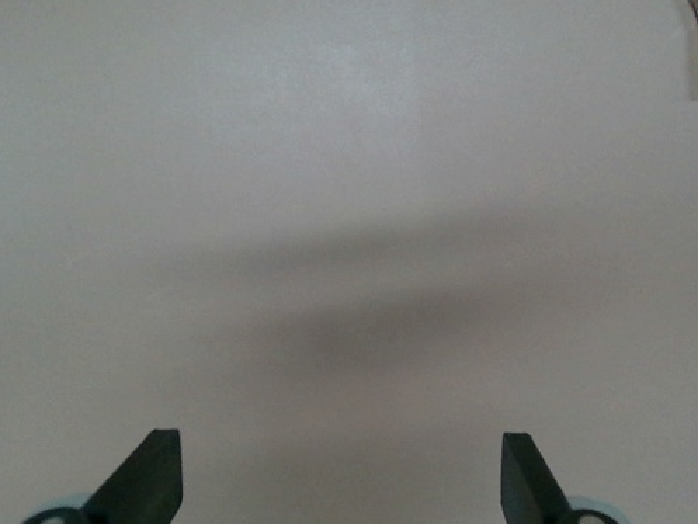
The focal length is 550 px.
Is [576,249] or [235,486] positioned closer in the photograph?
[576,249]

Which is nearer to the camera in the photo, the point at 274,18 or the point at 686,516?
the point at 274,18

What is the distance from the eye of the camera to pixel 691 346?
502 mm

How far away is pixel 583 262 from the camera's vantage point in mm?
486

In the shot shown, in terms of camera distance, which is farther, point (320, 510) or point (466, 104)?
point (320, 510)

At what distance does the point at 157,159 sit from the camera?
47.5 cm

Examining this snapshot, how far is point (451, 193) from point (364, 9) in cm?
17.2

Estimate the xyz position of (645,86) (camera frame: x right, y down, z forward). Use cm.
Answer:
(25.8, -15.3, 45.1)

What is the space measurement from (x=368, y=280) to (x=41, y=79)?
0.326 meters

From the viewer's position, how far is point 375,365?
1.680 ft

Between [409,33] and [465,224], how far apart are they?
6.72 inches

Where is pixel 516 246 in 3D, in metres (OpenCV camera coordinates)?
(0.151, -0.014, 0.485)

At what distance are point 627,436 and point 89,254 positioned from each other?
0.534 meters

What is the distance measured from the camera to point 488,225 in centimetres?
48.1

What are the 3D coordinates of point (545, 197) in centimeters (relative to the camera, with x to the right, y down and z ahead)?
(17.5, -5.8, 47.4)

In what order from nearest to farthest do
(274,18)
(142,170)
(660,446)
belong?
(274,18) → (142,170) → (660,446)

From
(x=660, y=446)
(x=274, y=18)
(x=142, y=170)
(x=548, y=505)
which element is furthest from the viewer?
(x=660, y=446)

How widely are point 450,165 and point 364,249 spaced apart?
0.106 m

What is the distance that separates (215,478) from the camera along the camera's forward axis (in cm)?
54.0

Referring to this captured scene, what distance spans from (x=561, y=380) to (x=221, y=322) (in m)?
0.323

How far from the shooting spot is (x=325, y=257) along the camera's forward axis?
49.1 centimetres

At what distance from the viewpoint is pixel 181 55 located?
1.493ft

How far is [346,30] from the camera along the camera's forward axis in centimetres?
44.8
